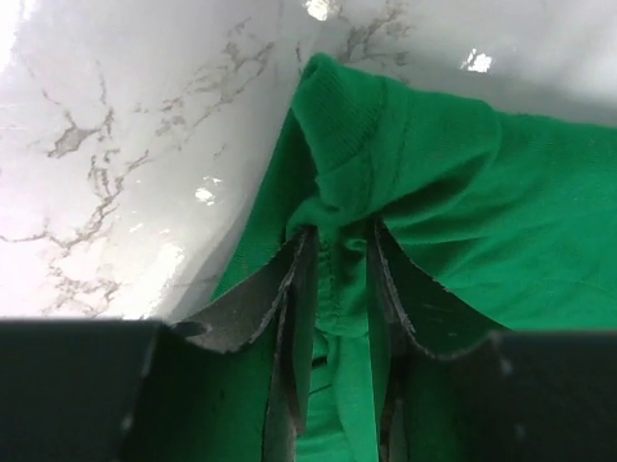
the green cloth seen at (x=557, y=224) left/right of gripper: Right.
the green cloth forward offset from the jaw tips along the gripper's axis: 17 mm.
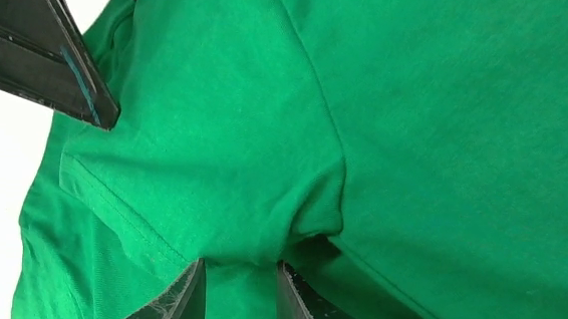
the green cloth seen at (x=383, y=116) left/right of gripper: Right.
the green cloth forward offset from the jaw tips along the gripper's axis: 33 mm.
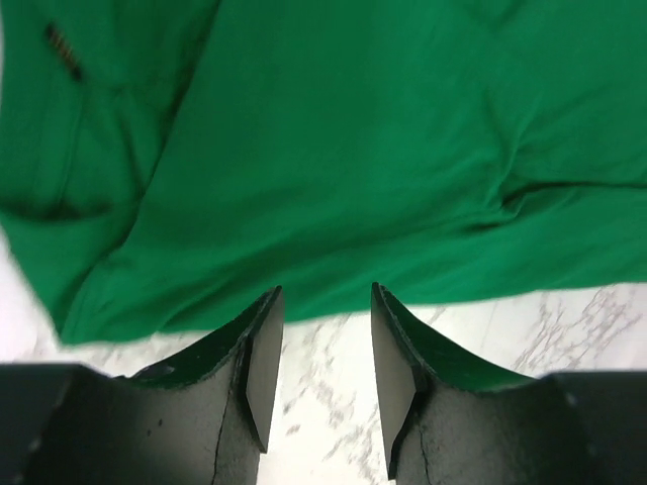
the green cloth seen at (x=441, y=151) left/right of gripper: Right.
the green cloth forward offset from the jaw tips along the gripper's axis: 99 mm.
